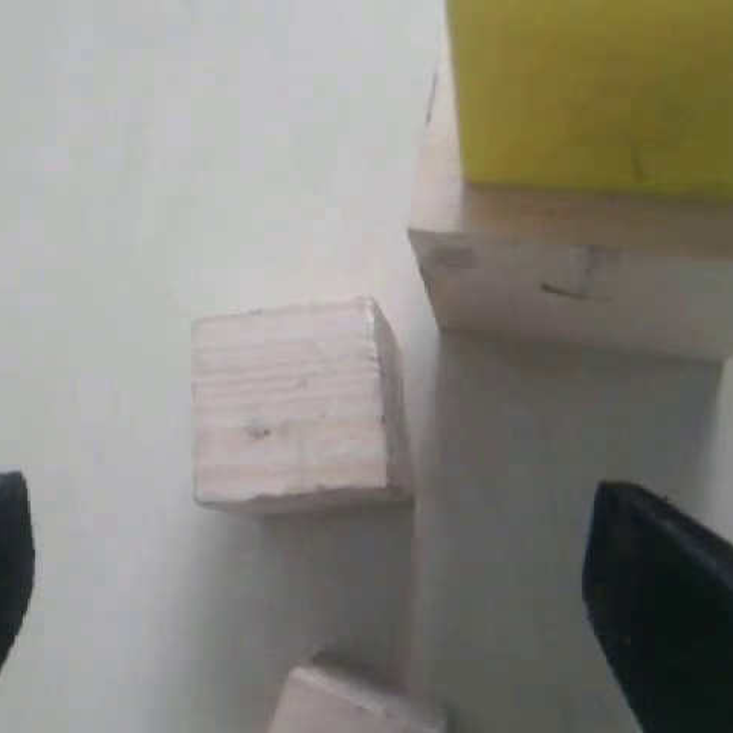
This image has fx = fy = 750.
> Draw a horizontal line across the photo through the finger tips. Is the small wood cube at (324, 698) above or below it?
The small wood cube at (324, 698) appears below the finger tips in the photo.
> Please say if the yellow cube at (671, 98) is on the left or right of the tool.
That's right.
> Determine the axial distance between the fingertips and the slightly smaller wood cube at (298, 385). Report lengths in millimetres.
It's 71 mm.
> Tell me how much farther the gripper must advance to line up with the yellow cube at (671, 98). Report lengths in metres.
0.022 m along the approach axis.
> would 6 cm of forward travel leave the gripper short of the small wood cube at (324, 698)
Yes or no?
no
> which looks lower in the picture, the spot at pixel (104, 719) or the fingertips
The spot at pixel (104, 719) is lower in the picture.
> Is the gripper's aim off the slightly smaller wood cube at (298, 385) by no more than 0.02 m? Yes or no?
yes
